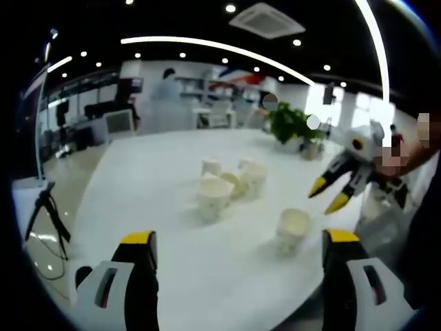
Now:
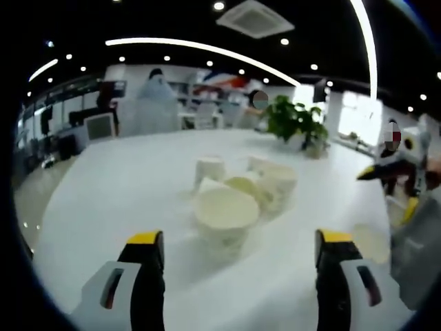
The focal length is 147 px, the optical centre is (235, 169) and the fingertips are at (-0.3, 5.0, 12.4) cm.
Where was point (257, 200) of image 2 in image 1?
[236, 188]
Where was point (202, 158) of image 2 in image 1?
[205, 159]
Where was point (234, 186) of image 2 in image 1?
[225, 178]
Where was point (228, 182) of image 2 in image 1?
[222, 175]
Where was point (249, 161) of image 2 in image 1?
[240, 162]
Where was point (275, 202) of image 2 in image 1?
[250, 190]
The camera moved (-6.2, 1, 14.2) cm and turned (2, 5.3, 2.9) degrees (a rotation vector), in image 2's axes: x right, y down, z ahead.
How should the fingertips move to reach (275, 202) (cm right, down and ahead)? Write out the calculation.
Same point in image 1: (250, 190)
Lens distortion: small
Corrected for the turn = (250, 190) rotated by (-2, -5.3, -2.9) degrees = (238, 195)
Parallax in x = 238 - 275 = -37 px
Pixels from centre = 238 - 235 = 3 px
Depth = (focal length · move right - pixels from centre · move ahead) / parallax = (147 · (-6.2) - 3 · 14.2) / (-37) = (-911.4 - 42.6) / (-37) = -954 / (-37) = 25.8 cm
Right of the camera ≈ 7.2 cm
Down from the camera ≈ 6.0 cm
Offset = (right, down, depth) - fingertips = (7.2, 6.0, 25.8) - (-0.3, 5.0, 12.4) = (7.5, 1.0, 13.4) cm
Would closing now pinch that exact spot? no
